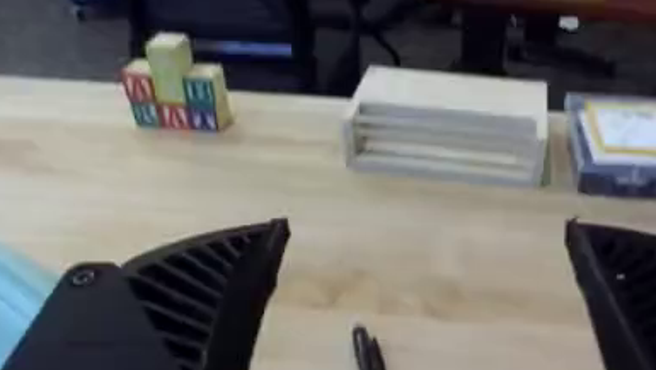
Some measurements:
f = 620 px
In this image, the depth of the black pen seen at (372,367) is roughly 39.7 cm.
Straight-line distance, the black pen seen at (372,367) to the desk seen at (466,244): 14.4 cm.
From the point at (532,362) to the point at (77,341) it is 33.3 cm.
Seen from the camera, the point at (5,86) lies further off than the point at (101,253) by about 25.6 cm.
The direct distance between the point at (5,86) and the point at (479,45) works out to 109.8 cm.
